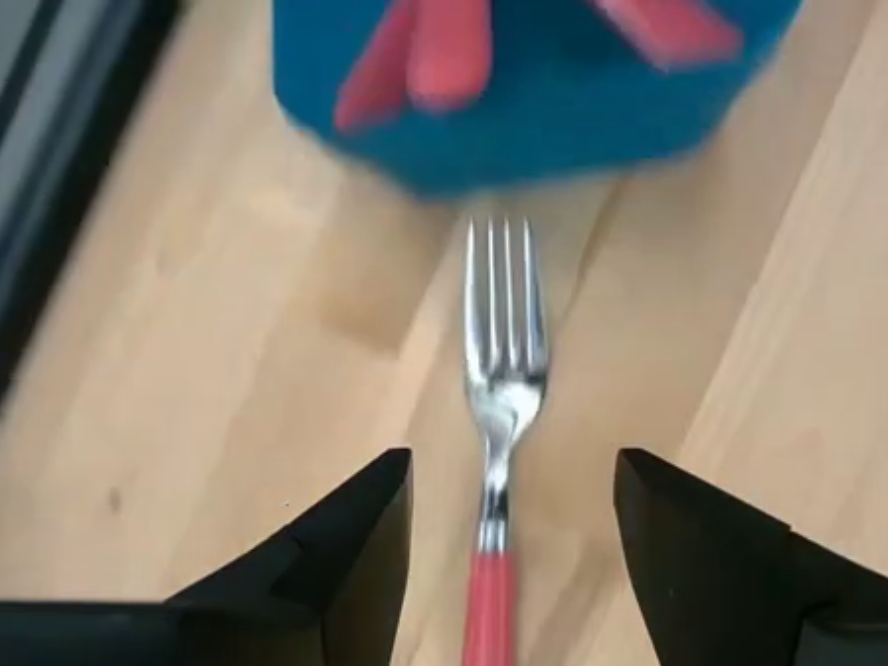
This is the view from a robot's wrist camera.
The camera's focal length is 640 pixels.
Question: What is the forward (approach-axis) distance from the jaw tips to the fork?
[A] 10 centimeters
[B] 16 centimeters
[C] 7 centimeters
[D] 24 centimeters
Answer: [A] 10 centimeters

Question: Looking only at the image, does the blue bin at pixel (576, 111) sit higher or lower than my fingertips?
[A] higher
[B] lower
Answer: [A] higher

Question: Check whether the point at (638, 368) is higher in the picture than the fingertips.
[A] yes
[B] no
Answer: [A] yes

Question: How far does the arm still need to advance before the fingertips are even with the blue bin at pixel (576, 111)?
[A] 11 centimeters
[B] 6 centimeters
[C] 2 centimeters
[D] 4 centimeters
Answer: [B] 6 centimeters

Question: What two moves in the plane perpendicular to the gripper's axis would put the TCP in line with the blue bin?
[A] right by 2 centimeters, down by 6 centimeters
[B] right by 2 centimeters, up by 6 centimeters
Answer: [B] right by 2 centimeters, up by 6 centimeters

